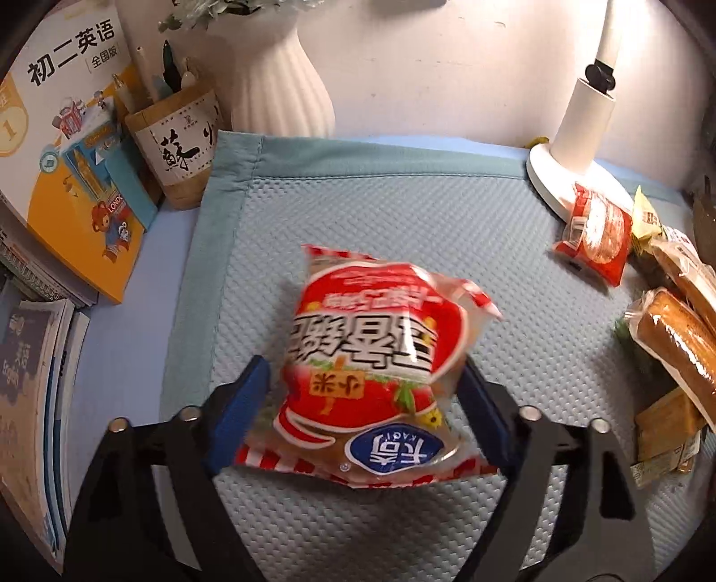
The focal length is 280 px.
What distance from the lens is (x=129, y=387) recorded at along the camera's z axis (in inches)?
5.40

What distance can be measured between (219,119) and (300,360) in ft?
0.780

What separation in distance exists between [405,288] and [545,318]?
103 mm

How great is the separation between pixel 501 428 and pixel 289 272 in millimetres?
138

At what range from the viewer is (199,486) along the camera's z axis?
0.143 ft

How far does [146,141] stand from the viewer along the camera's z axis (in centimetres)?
16.4

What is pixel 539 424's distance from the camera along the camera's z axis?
0.205ft

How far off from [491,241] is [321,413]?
0.154 m

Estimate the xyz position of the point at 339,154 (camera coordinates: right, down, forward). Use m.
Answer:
(-0.015, -0.109, 0.206)

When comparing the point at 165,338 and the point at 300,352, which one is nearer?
the point at 300,352

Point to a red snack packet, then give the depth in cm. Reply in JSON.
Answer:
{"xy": [372, 340], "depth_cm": 8.9}

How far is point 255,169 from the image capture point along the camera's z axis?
188mm

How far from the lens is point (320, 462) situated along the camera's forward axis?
0.273ft

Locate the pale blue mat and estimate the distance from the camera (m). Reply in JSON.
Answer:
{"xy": [403, 206], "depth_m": 0.190}

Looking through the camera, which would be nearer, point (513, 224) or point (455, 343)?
point (455, 343)

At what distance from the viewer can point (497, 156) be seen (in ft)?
0.765

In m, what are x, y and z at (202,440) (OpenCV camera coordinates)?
(-0.044, 0.043, 0.060)

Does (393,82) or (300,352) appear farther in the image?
(393,82)

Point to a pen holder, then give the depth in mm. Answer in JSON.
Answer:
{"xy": [179, 148], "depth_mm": 181}

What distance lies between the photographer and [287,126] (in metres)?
0.178
